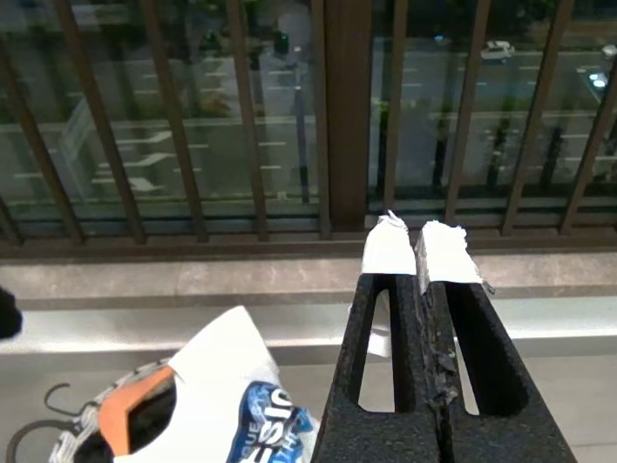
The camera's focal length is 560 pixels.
distant one of the point at (28, 280), the shirt @ (216, 459):
The point at (28, 280).
range to the point at (50, 330):
1258 millimetres.
distance camera to the point at (494, 233):
1122 millimetres.
the point at (142, 191) or the point at (595, 67) farther away:
The point at (142, 191).
